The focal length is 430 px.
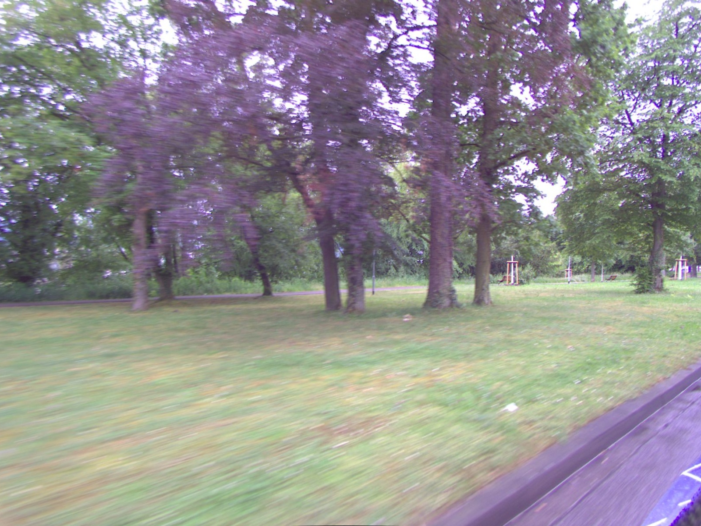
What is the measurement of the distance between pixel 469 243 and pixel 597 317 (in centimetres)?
499

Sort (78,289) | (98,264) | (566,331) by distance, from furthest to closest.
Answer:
(98,264)
(78,289)
(566,331)

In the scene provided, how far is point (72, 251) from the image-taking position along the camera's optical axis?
2253 centimetres

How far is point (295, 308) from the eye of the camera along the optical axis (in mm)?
15643

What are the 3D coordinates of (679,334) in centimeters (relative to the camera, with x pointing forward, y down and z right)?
(776, 122, 583)

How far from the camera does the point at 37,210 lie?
22192 millimetres

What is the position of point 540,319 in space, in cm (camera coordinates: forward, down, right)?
(920, 115, 401)

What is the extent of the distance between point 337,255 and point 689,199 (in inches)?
597

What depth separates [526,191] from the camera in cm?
1306

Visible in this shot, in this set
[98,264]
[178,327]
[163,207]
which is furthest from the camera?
[98,264]

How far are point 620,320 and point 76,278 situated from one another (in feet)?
77.2

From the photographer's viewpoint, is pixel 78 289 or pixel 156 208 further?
pixel 78 289

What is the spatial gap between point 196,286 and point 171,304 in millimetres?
9929

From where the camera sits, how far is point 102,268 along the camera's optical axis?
25.4 meters

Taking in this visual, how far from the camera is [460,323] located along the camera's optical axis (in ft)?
29.7

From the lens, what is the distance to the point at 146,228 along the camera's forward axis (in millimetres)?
17574

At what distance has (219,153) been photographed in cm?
723

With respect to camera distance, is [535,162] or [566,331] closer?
[566,331]

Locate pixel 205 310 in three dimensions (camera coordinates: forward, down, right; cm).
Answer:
(1457, 151, -486)

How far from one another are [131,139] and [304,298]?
46.6 ft

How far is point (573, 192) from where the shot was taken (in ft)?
68.8

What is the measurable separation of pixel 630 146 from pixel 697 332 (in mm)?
13984

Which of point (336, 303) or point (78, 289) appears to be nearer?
point (336, 303)
